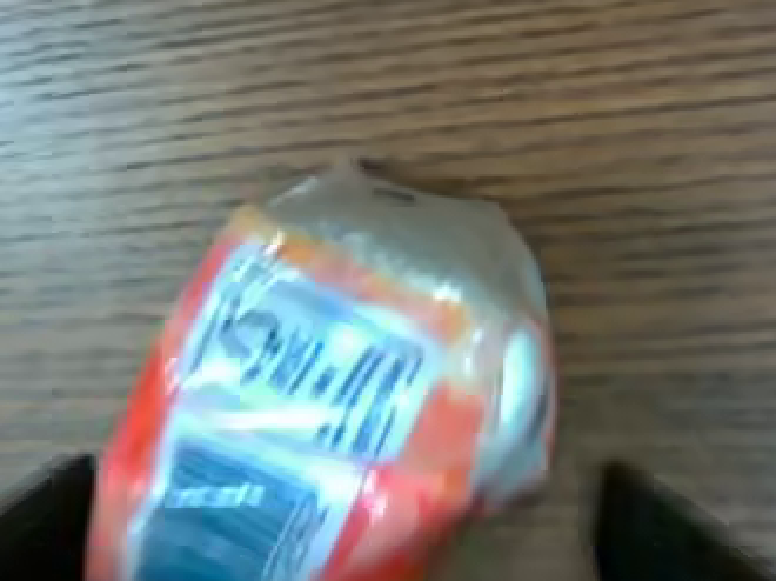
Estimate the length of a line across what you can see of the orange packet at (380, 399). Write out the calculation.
Actual span ≈ 3.6 cm
Edges: (130, 399), (556, 399)
Apparent span = 556 - 130 = 426 px
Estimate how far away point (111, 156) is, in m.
0.115
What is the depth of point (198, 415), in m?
0.061
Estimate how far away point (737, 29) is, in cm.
9.8
